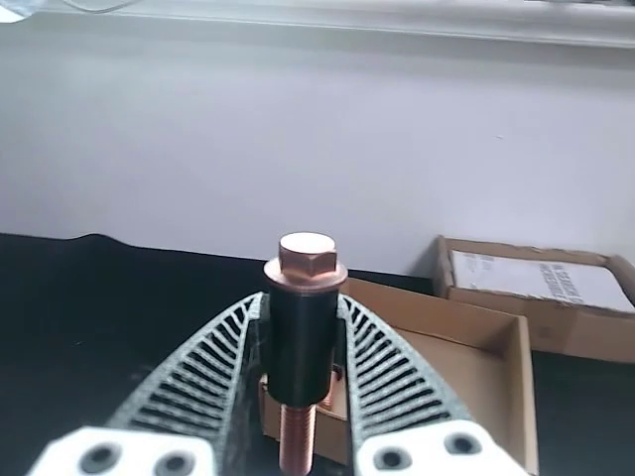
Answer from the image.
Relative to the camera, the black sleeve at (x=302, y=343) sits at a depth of 12.4cm.
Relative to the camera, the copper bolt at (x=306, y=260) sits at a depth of 12.3cm.
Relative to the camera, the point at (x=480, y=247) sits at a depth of 46.7cm.
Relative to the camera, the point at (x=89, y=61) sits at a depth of 45.7cm.
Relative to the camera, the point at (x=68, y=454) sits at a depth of 7.2cm.
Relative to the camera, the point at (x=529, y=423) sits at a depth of 25.9cm.
